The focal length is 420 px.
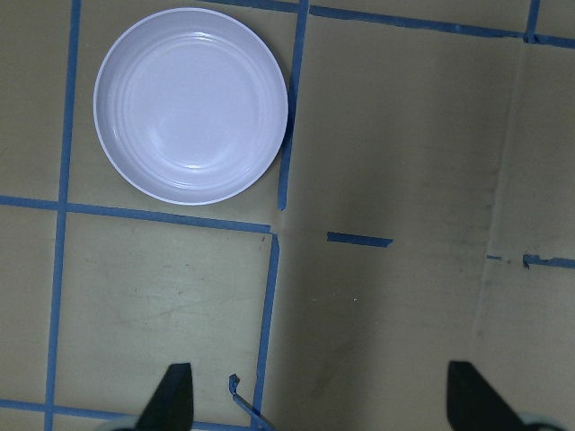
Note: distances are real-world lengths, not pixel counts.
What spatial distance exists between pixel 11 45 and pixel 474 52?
49.8cm

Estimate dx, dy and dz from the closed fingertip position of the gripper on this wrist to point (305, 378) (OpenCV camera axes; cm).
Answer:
(0.4, 13.2, 32.3)

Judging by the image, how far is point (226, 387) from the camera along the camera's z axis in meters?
0.484

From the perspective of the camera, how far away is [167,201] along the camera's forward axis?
437 mm

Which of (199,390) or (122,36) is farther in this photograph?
(199,390)

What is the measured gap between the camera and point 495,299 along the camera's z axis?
47.5 cm

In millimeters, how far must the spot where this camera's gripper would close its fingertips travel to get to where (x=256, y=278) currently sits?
315

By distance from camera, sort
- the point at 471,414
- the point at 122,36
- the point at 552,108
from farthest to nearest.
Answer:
the point at 552,108, the point at 122,36, the point at 471,414

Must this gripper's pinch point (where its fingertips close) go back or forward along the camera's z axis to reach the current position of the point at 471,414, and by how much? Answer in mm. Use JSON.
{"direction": "back", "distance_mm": 32}

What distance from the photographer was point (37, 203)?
0.459m

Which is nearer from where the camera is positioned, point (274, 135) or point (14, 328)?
point (274, 135)

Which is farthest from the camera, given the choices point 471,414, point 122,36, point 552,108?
point 552,108

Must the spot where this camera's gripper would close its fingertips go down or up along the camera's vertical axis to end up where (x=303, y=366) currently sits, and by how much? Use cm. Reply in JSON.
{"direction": "down", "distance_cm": 11.8}

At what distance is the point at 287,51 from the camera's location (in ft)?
1.459

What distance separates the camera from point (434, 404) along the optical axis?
0.488 m

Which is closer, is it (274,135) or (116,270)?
(274,135)

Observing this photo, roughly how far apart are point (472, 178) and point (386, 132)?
10.8cm

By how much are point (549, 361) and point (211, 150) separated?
0.458m

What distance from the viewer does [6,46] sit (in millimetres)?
442

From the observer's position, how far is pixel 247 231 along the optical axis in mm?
465

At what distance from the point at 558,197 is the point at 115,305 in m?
0.514

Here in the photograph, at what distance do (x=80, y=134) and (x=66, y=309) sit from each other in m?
0.198

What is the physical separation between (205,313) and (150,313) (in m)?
0.062

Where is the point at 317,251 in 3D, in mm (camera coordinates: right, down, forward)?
(30, 42, 468)

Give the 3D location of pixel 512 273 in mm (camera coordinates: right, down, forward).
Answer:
(252, 67, 473)

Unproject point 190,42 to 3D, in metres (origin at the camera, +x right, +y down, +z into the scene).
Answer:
(-0.106, -0.181, 0.436)

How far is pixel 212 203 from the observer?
1.438 ft
